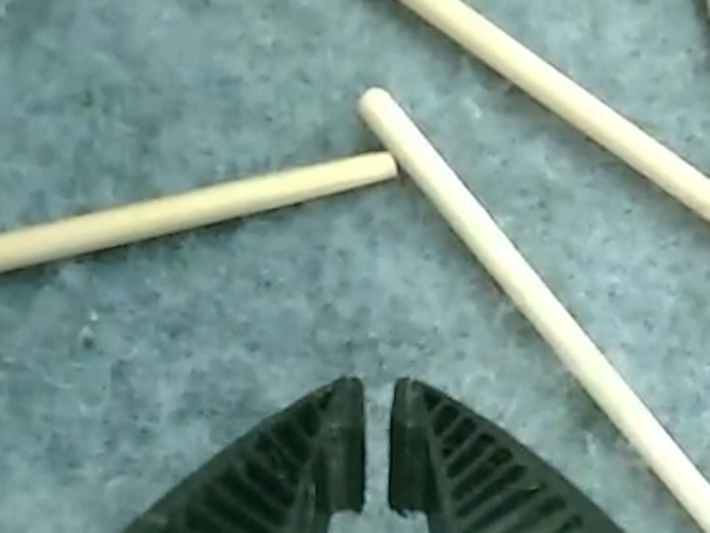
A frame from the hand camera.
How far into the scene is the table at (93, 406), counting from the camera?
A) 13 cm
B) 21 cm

A) 13 cm

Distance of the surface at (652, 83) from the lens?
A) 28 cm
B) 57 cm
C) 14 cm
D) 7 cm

C) 14 cm

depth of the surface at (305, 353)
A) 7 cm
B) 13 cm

B) 13 cm

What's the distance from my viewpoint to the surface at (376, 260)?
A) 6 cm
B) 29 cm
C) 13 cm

C) 13 cm

